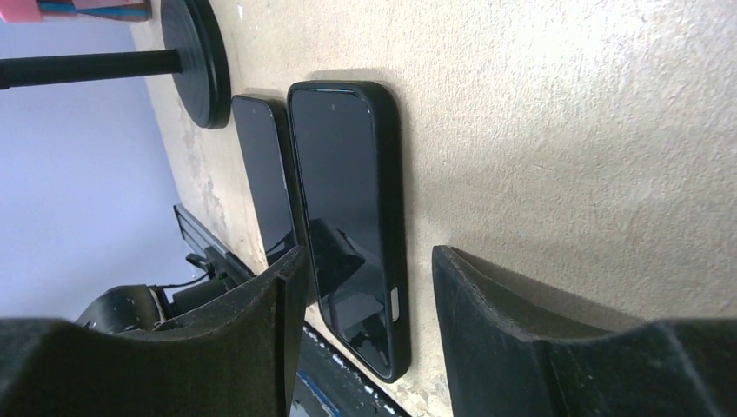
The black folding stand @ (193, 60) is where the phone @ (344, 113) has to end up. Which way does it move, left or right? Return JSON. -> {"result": "left"}
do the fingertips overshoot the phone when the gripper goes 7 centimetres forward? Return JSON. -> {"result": true}
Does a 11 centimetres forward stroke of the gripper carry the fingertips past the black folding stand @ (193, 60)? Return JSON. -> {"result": false}
